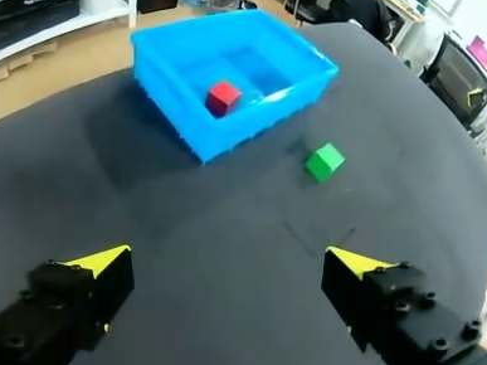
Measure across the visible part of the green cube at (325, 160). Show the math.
Real span ≈ 4.2 cm
Edge pixels: (311, 175), (336, 150)
Apparent span = √((336 - 311)² + (175 - 150)²) = 35 px
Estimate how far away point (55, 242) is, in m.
0.196
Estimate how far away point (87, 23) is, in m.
1.356
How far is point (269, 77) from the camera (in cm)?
38.8
